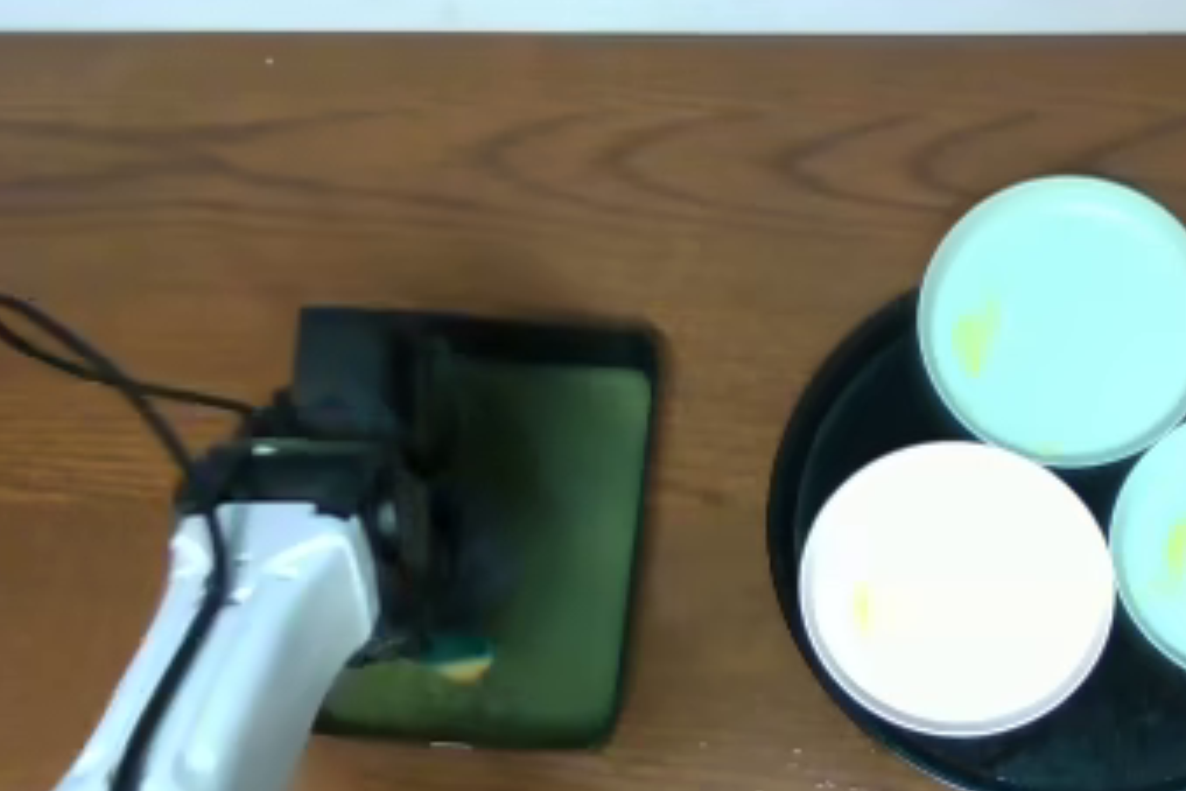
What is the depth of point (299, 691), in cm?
54.5
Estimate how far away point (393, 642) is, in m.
0.771
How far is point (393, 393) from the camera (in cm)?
67.7
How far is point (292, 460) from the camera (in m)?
0.597
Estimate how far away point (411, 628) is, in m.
0.772
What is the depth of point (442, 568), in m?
0.726
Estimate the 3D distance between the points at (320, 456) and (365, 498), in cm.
2.3
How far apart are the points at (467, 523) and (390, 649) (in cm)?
7.2
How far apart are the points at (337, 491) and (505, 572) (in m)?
0.199
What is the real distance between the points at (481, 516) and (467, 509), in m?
0.008
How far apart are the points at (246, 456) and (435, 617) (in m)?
0.186
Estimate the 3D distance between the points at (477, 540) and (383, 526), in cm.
17.4
